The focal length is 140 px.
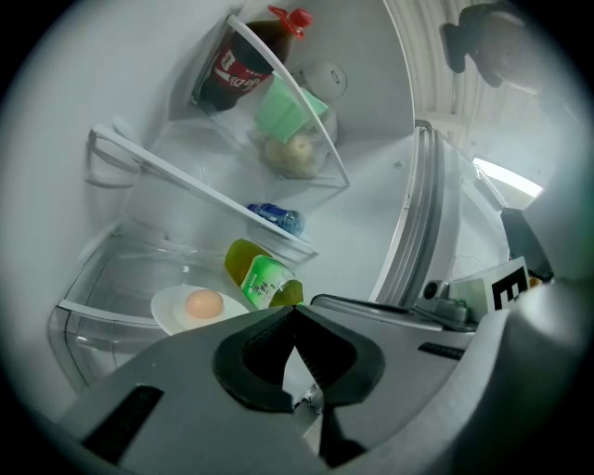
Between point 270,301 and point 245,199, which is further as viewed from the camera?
point 245,199

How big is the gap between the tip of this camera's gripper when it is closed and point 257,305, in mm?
189

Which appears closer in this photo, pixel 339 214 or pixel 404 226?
pixel 404 226

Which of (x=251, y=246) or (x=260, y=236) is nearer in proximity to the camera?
(x=251, y=246)

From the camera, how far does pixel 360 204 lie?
1.025 feet

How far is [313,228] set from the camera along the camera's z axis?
36.6 centimetres

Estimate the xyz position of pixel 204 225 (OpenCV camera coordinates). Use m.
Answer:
(-0.264, -0.033, 0.368)

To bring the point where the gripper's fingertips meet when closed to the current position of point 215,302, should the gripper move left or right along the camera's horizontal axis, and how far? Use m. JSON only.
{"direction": "left", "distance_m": 0.120}

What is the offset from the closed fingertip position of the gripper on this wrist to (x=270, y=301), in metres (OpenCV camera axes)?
(-0.053, 0.065, 0.134)

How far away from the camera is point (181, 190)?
29.4 centimetres

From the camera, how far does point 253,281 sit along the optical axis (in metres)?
0.284

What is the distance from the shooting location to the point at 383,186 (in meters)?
0.290

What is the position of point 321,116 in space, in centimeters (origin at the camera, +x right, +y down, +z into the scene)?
(7.4, -33.7, 31.5)

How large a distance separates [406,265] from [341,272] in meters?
0.134

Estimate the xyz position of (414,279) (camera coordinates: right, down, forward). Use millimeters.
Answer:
(222, 79, 209)

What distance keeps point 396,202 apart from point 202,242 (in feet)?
1.709

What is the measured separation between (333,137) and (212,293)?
0.478 m

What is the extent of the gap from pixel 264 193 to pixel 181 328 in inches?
17.58

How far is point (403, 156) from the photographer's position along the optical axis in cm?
27.5

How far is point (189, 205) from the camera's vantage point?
12.68 inches

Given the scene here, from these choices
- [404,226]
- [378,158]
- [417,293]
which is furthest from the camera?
[378,158]

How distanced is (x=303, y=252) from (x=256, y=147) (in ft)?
1.194

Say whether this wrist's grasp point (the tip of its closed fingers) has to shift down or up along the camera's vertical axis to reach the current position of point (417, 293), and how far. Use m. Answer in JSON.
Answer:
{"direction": "down", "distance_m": 0.051}

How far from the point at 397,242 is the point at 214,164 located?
0.488 meters

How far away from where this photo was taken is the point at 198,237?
1.187 feet

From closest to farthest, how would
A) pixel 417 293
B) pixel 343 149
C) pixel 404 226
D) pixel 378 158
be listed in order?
pixel 417 293 → pixel 404 226 → pixel 378 158 → pixel 343 149

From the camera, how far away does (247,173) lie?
41.1cm
